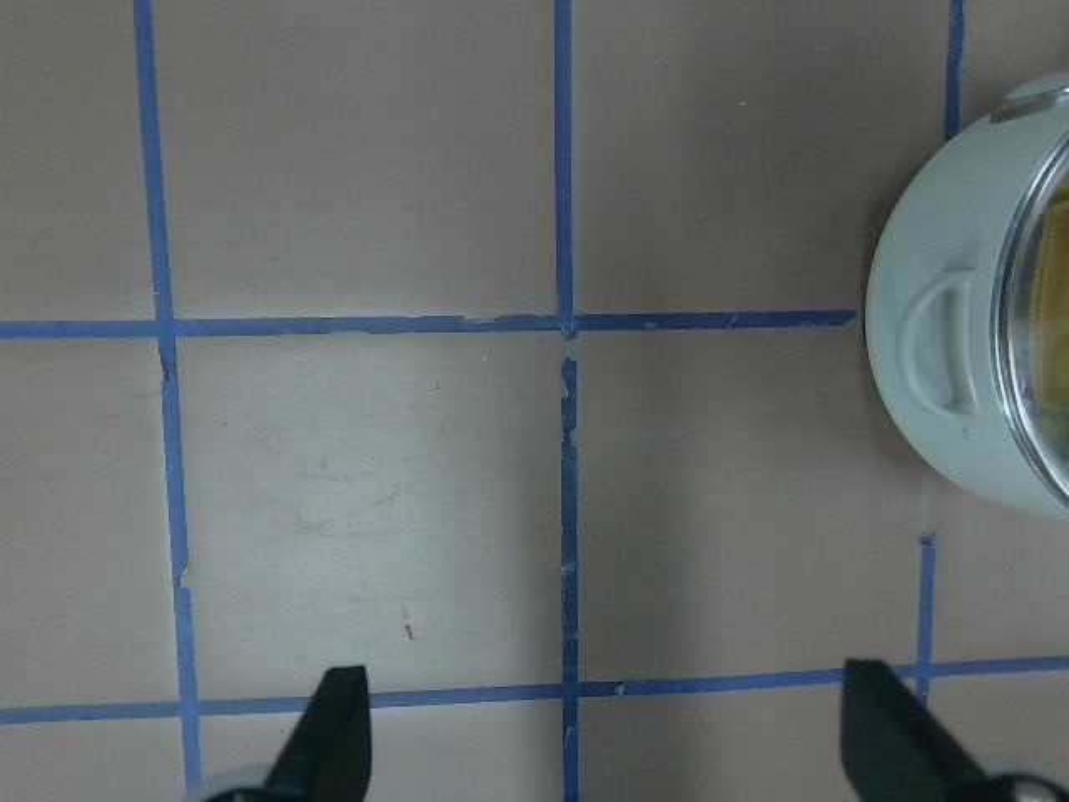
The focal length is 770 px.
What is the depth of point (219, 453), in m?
0.465
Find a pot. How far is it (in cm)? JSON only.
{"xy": [936, 385], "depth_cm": 38.9}
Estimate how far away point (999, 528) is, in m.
0.511
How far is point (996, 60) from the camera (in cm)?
47.5
